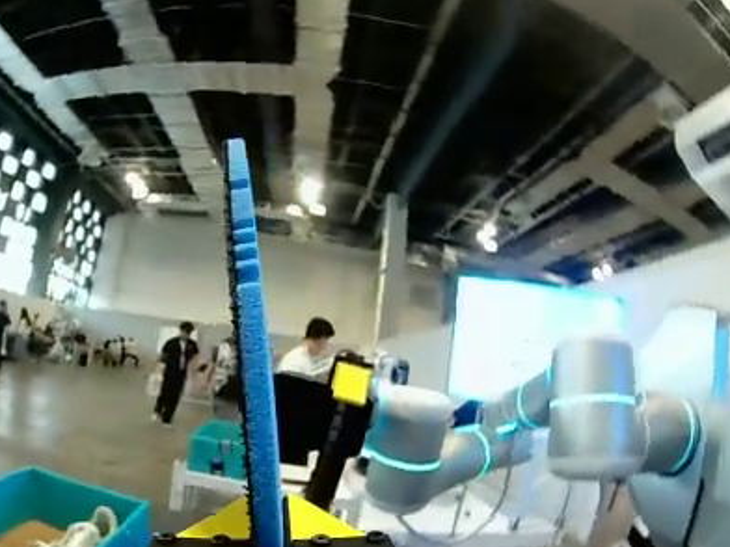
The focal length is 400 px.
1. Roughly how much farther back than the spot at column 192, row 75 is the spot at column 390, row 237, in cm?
The spot at column 390, row 237 is farther by 221cm.
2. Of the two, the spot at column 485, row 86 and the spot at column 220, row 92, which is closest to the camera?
The closer one is the spot at column 485, row 86.
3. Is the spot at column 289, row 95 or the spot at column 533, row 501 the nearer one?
The spot at column 533, row 501, by the look of it.
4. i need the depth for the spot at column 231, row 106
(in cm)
Around 656cm.
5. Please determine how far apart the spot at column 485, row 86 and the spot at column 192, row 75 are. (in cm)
Looks like 466cm.
